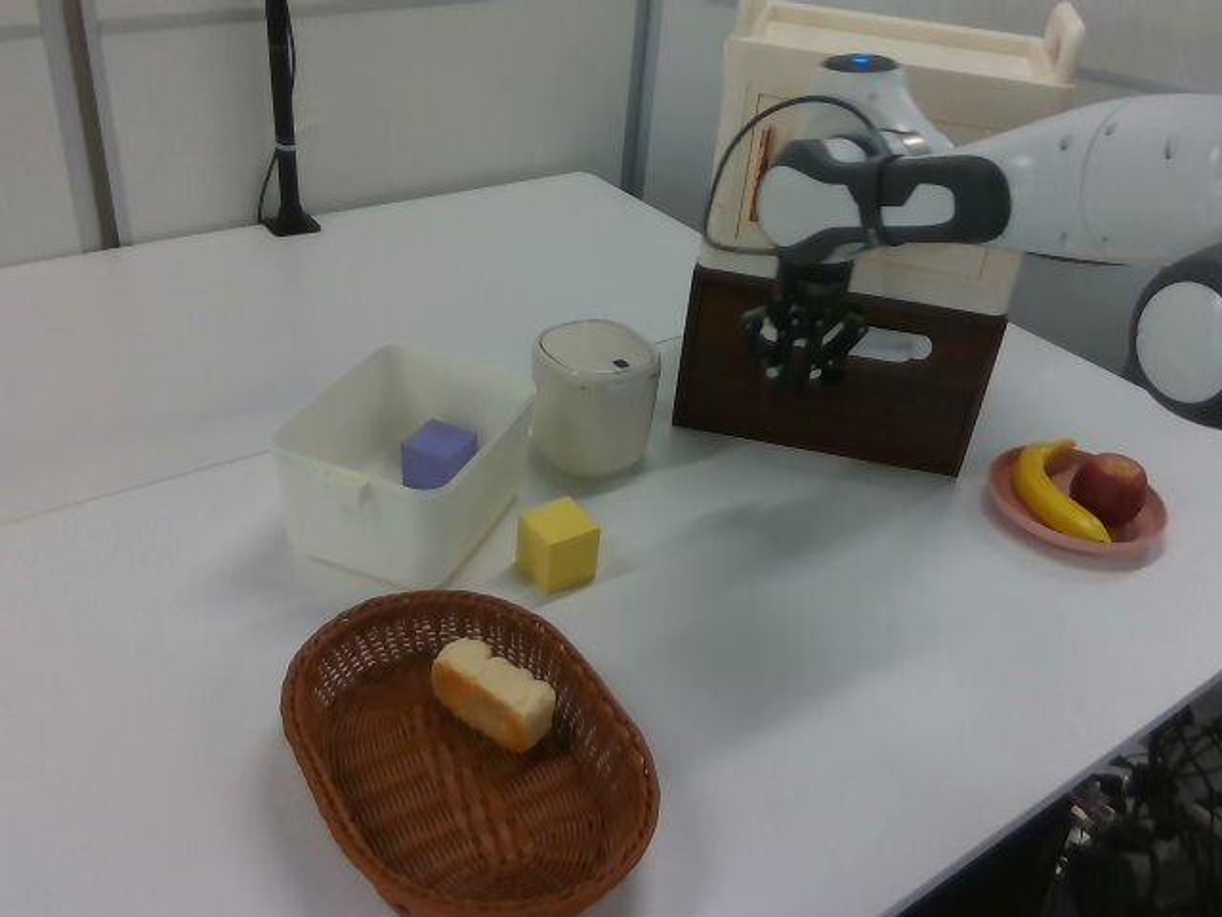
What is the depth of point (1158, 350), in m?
0.66
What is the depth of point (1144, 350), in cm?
67.7
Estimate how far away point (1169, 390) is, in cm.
66.4
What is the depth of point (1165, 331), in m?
0.65
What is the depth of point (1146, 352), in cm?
67.4
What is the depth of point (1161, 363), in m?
0.66
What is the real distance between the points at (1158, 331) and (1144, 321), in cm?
2.1
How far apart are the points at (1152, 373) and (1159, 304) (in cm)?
4.0
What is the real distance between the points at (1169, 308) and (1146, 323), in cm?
2.2
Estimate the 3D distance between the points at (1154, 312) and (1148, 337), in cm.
1.4
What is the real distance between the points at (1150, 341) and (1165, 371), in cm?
2.1
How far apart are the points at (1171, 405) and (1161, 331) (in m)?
0.05
